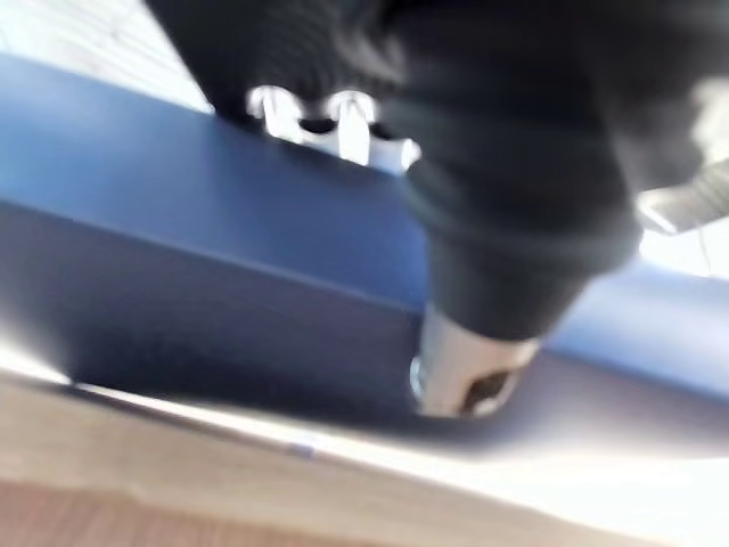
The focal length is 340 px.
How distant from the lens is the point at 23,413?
0.398 feet

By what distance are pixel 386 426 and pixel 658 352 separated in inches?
3.68

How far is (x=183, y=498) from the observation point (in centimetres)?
12.9

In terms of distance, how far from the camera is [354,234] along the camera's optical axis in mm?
73

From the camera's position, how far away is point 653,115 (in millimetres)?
48

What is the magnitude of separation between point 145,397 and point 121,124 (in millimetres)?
113

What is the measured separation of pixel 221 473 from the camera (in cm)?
14.1

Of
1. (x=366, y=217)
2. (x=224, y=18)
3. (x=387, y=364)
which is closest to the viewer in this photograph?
(x=224, y=18)

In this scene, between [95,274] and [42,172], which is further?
[95,274]

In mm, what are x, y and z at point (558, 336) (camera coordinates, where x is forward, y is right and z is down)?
(106, 57, 17)

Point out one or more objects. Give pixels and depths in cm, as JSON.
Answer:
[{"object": "folder", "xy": [172, 194], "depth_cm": 7.3}]

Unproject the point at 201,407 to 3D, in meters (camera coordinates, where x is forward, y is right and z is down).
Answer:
(0.138, -0.069, 0.050)

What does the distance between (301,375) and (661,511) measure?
5.84 inches

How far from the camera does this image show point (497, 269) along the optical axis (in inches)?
2.74

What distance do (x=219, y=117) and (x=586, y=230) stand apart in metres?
0.081

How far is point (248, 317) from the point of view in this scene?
10.8 cm

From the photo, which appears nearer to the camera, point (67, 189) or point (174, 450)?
point (67, 189)

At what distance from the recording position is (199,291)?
10.3 cm
